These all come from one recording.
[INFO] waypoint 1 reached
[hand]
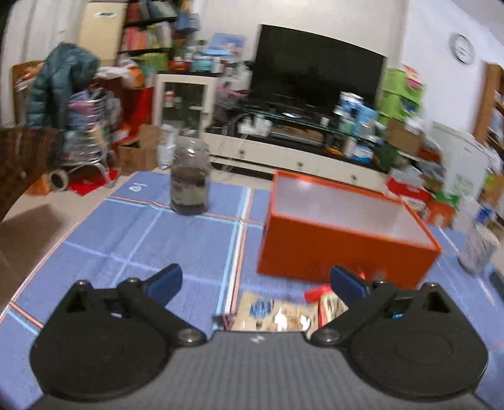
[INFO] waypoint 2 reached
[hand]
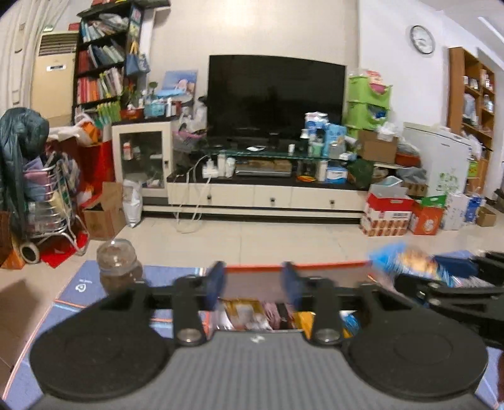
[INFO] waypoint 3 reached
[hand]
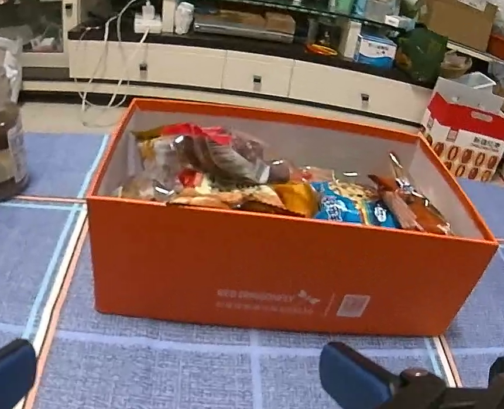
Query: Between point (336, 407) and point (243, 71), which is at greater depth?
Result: point (243, 71)
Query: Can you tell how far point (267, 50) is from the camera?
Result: 1.45 m
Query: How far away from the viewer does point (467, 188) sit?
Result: 0.57 m
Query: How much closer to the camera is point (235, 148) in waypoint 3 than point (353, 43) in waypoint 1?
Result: 1.29 m
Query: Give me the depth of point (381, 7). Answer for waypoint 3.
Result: 1.43 m
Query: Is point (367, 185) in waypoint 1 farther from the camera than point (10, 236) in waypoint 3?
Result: yes
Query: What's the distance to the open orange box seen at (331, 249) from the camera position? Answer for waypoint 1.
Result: 0.30 m
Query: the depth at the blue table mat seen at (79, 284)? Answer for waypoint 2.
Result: 0.36 m
